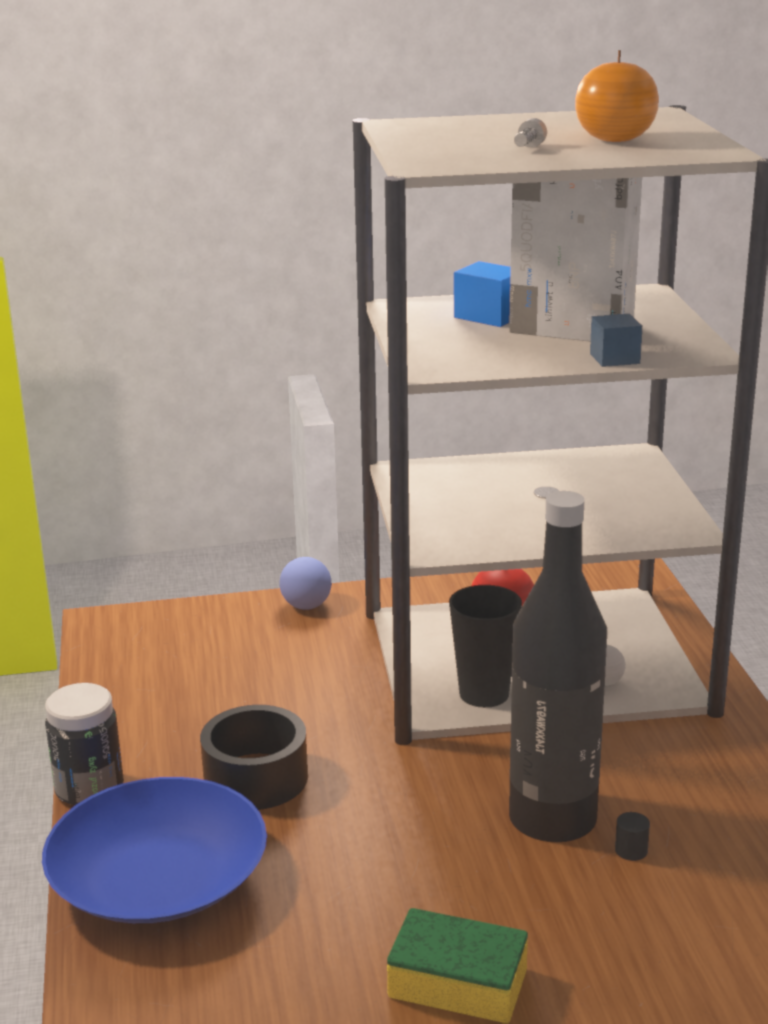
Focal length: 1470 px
The depth of the bowl is 4 ft.
